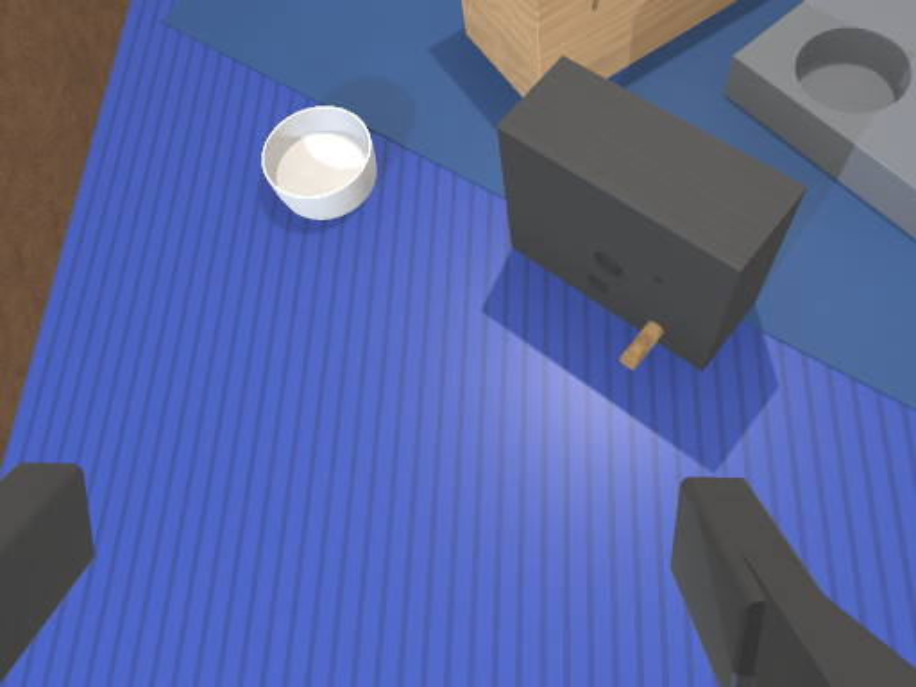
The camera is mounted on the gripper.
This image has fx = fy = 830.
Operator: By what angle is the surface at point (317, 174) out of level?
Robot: 0 degrees
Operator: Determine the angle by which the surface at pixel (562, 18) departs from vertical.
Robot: 0 degrees
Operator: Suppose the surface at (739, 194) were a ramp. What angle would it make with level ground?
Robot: 0 degrees
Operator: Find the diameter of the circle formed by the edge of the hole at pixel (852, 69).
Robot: 54 mm
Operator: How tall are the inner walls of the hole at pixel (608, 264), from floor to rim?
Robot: 5 mm
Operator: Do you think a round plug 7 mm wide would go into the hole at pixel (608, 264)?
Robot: yep
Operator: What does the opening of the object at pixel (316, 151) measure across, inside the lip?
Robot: 57 mm
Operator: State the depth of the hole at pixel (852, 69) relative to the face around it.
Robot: 23 mm
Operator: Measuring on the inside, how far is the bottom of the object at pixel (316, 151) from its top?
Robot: 18 mm
